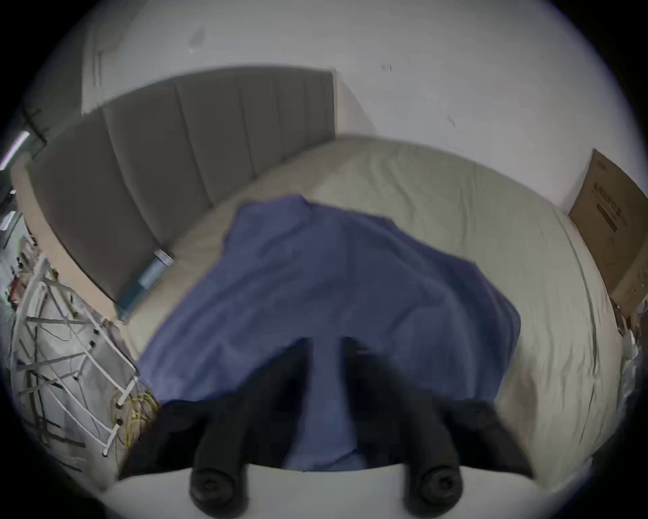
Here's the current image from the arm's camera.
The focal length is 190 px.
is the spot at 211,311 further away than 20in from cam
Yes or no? No.
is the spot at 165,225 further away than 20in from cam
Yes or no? No.
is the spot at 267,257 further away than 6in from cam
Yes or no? Yes.
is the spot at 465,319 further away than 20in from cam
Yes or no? No.
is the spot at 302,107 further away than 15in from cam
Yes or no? Yes.
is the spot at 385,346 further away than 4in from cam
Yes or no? Yes.
